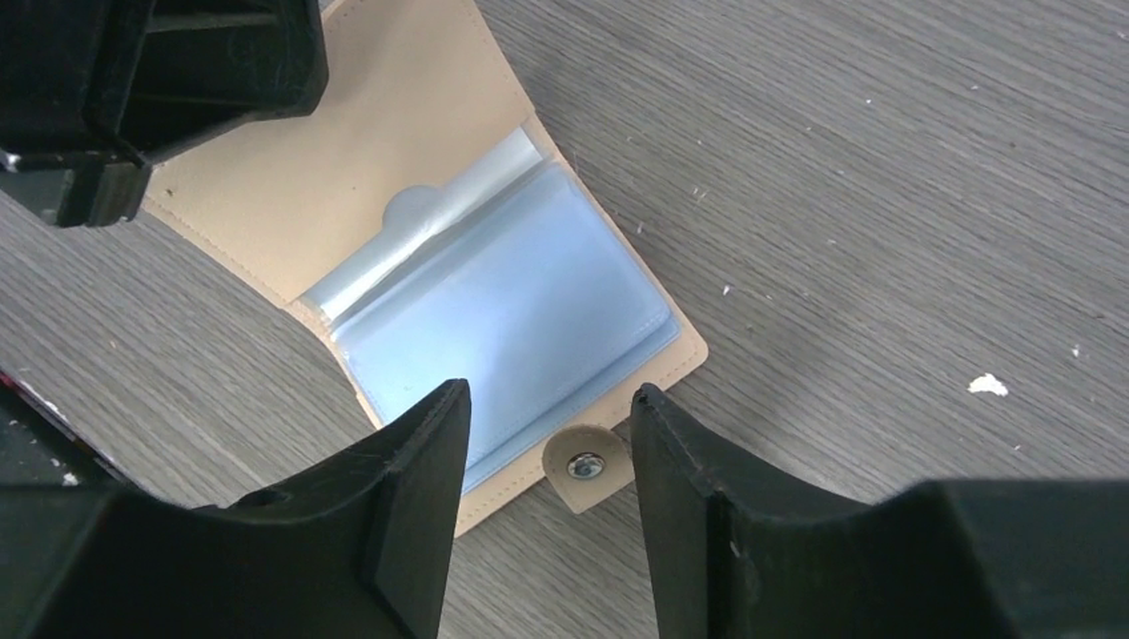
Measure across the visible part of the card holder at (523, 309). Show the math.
Physical size: about 9.7 cm
Edge pixels: (381, 418), (619, 241)
Size in pixels = sqrt((619 - 381)^2 + (418 - 241)^2) = 297 px
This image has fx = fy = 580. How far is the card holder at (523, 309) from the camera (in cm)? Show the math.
Distance = focal length * physical size / size in pixels = 580 * 9.7 / 297 = 18.9 cm
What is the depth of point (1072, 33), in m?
0.182
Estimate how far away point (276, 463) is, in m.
0.199
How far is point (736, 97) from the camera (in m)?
0.193
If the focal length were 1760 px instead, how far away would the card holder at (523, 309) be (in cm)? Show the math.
Distance = focal length * physical size / size in pixels = 1760 * 9.7 / 297 = 57.5 cm
